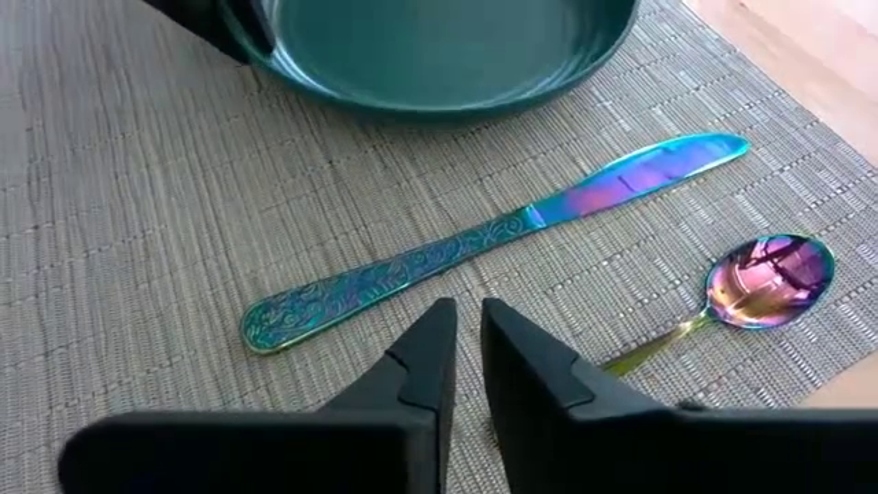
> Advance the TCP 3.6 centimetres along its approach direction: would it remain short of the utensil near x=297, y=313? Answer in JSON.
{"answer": true}
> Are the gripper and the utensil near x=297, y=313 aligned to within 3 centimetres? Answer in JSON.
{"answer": false}
